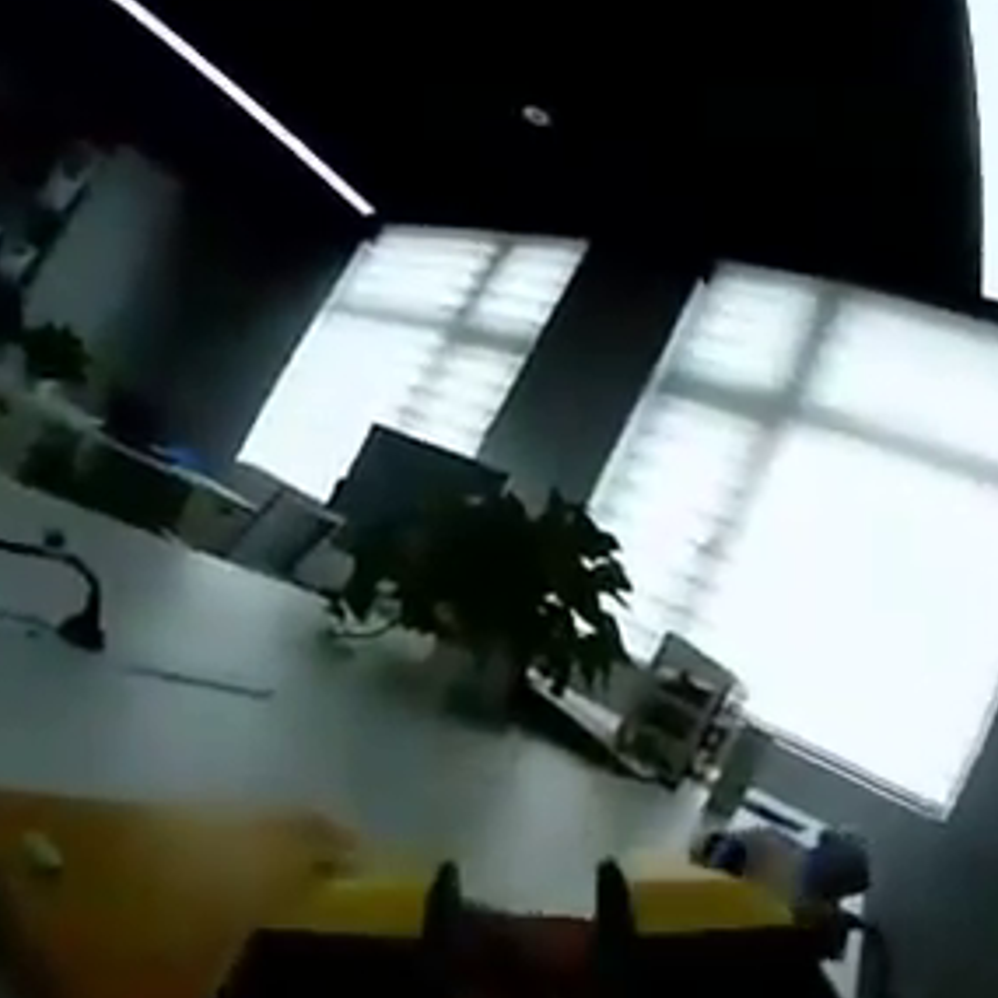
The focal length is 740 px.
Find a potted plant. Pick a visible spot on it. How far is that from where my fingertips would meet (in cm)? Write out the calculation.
Where the fingertips would meet: at (482, 837), depth ≈ 12.4 cm
Potted plant: at (513, 586), depth ≈ 116.6 cm
Forward = object depth - fingertip depth = 116.6 - 12.4 = 104.2 cm
Right of the fingertips ≈ 2.9 cm
Down from the fingertips ≈ 0.1 cm
Straight-line distance = sqrt(forward^2 + right^2 + down^2) = sqrt(104.2^2 + 2.9^2 + 0.1^2) = 104.2 cm
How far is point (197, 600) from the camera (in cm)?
89.7
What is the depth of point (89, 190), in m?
4.070
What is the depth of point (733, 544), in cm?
288.4
